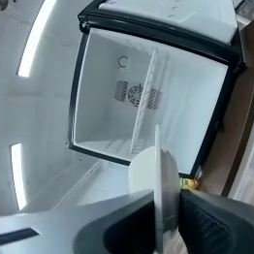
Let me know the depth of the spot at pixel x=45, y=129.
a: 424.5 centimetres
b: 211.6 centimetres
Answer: a: 424.5 centimetres
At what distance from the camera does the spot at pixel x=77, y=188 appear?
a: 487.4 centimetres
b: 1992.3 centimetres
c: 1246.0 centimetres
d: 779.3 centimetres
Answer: a: 487.4 centimetres
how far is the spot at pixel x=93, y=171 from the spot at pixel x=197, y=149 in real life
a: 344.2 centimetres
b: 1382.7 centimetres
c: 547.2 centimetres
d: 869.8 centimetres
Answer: c: 547.2 centimetres
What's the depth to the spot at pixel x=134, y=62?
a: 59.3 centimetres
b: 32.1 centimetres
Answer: a: 59.3 centimetres
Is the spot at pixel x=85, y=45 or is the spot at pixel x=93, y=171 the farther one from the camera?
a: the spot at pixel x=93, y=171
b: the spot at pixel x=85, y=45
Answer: a: the spot at pixel x=93, y=171
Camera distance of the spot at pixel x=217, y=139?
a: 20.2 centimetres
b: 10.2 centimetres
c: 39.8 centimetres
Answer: c: 39.8 centimetres
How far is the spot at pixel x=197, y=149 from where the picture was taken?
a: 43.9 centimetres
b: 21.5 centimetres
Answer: a: 43.9 centimetres
